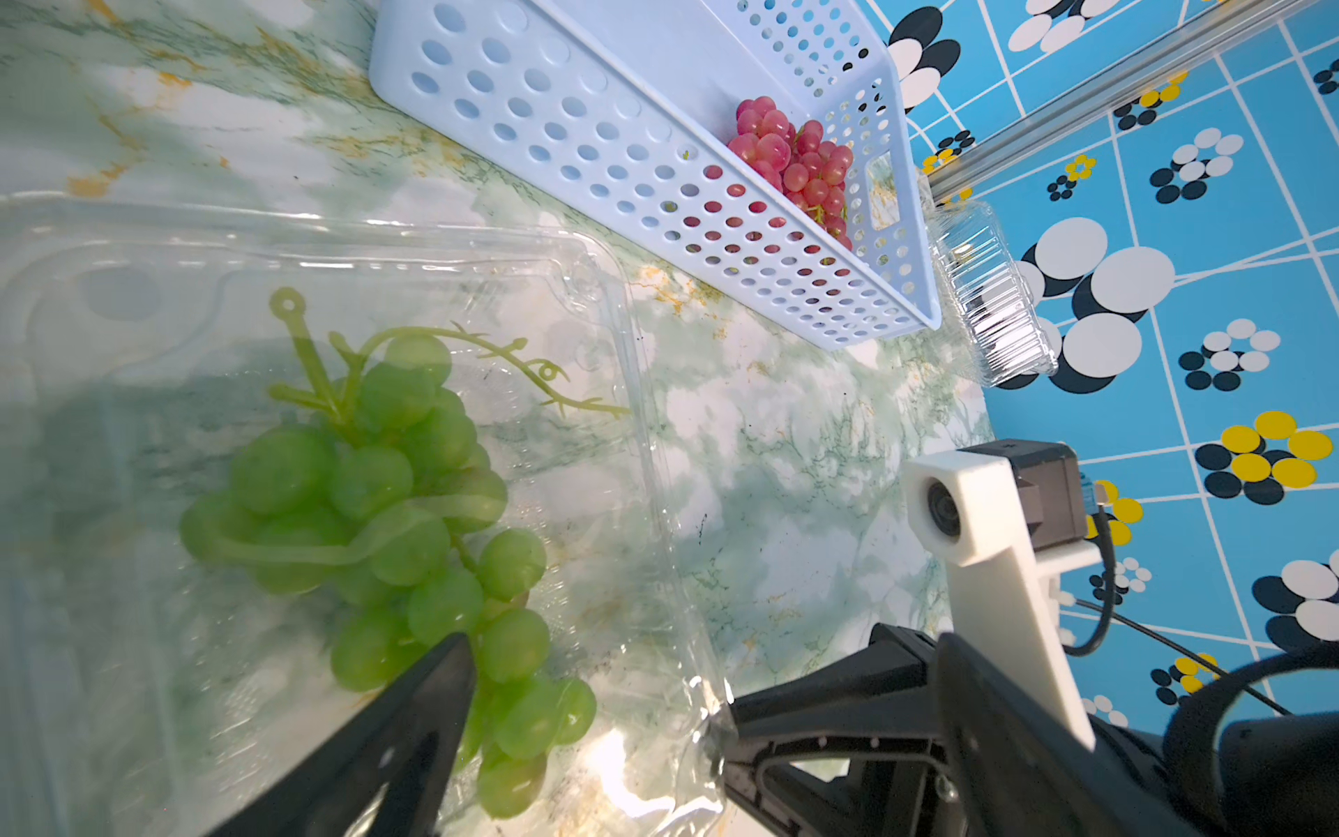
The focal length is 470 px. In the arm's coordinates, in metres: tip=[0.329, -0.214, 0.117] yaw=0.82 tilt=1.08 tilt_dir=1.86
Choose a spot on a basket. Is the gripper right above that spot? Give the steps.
Basket: at (593, 94)
Spot straight below the gripper: (537, 641)
Gap right in the image: about -0.019 m (measured parallel to the ground, though from here the point appears right of the landing spot)
Gap up in the image: about 0.170 m
Image right, in the arm's axes = (cos(yaw), sin(yaw)) = (cos(0.82), sin(0.82)) = (0.682, 0.731)
Image up, in the arm's axes = (-sin(yaw), cos(yaw)) = (-0.731, 0.682)
Move = gap right * image right + gap up * image up = -0.019 * (0.682, 0.731) + 0.170 * (-0.731, 0.682) = (-0.137, 0.102) m
Target = tip + move = (0.329, -0.214) + (-0.137, 0.102) = (0.192, -0.112) m
Distance to move = sqrt((-0.137)^2 + 0.102^2) = 0.171 m
Lined up (within 0.02 m)? 0.171 >= 0.02, so no
